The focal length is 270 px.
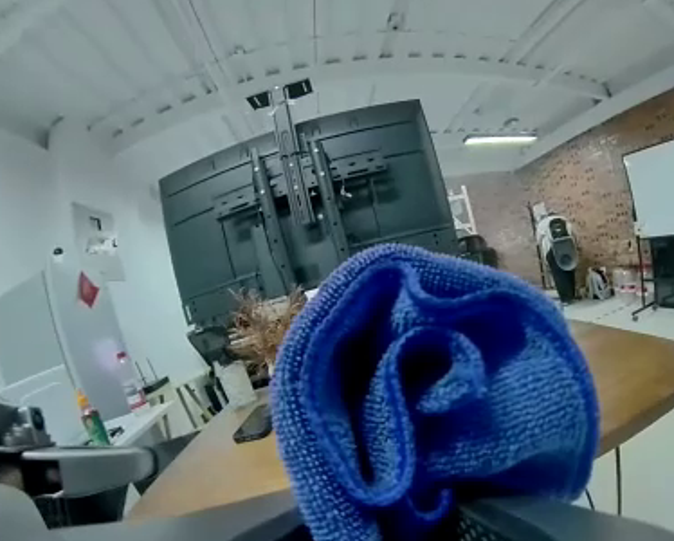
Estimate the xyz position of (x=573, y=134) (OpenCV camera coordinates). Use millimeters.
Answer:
(2942, -2048, 2755)

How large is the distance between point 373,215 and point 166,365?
2.631 meters

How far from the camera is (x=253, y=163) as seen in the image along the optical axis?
1.012 meters

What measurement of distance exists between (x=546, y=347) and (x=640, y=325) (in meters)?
3.061

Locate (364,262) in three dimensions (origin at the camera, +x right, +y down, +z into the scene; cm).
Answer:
(0.8, -0.2, 7.7)

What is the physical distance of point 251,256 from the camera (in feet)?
3.593

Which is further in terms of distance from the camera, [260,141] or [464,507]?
[260,141]

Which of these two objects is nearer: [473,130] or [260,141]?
[260,141]

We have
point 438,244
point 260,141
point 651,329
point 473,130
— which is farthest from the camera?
point 473,130

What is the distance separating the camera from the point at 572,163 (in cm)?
293.0

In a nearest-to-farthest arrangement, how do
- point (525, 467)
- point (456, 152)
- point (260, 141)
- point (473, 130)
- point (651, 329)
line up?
point (525, 467) → point (260, 141) → point (651, 329) → point (473, 130) → point (456, 152)

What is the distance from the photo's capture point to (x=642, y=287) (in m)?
1.781

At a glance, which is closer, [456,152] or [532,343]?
[532,343]

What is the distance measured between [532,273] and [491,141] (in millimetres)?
2095

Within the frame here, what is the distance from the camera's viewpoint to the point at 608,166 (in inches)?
92.75

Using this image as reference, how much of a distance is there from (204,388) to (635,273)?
506.2cm

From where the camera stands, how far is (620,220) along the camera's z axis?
7.485 feet

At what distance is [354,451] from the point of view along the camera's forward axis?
57mm

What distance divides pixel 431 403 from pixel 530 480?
44 millimetres

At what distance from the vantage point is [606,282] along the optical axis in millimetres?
2520

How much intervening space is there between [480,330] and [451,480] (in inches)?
1.79

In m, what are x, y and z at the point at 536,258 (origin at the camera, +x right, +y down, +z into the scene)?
(3.094, -0.342, 3.654)

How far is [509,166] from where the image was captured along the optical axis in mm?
3880
